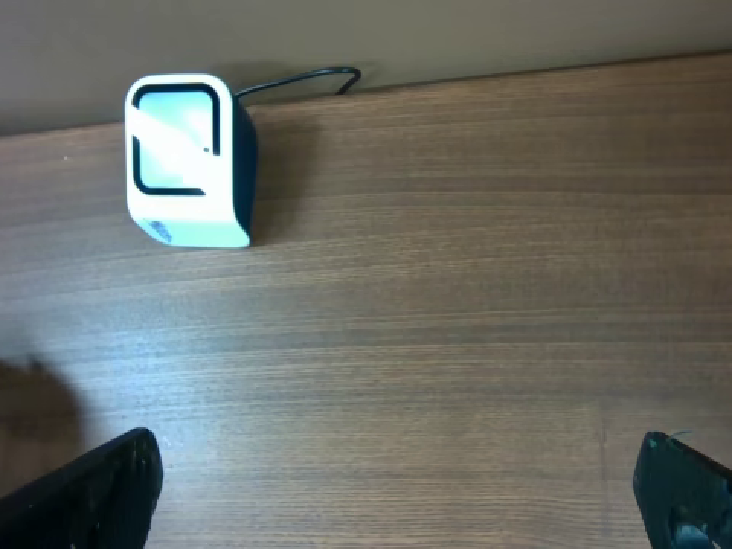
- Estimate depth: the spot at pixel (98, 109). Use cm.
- 50.1 centimetres
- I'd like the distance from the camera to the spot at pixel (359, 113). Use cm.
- 45.7 centimetres
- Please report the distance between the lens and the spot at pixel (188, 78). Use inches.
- 15.2 inches
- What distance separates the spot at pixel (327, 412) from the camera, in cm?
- 39.3 centimetres
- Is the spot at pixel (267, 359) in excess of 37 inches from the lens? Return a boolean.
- false
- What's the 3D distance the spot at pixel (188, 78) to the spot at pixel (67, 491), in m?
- 0.374 metres
